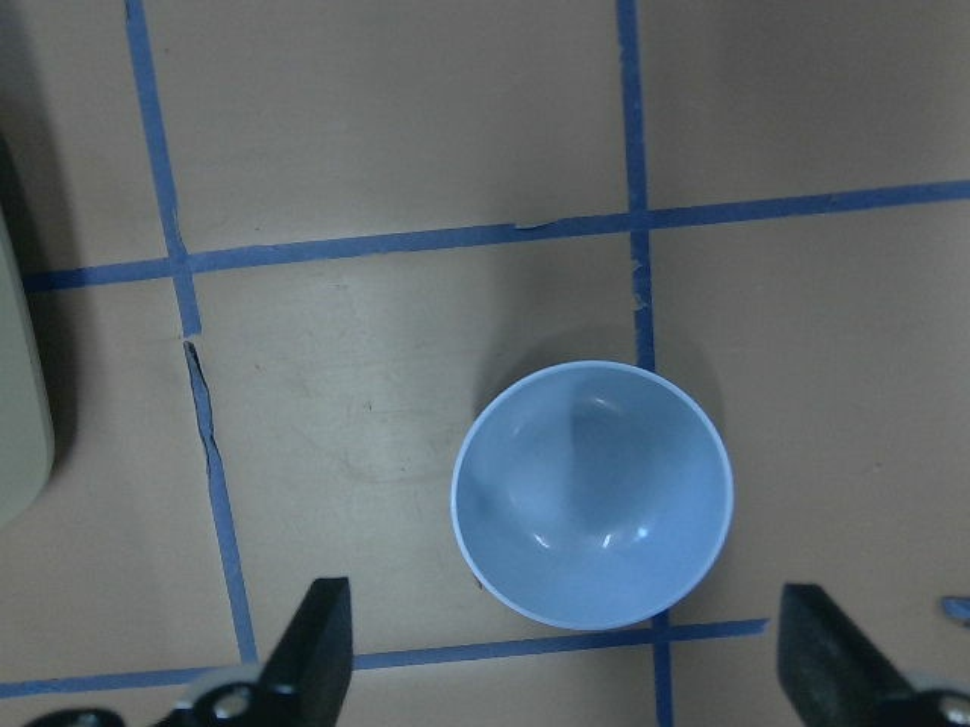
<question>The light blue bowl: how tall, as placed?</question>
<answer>5.6 centimetres</answer>
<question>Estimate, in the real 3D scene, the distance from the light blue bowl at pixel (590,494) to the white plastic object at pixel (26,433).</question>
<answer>29.6 centimetres</answer>
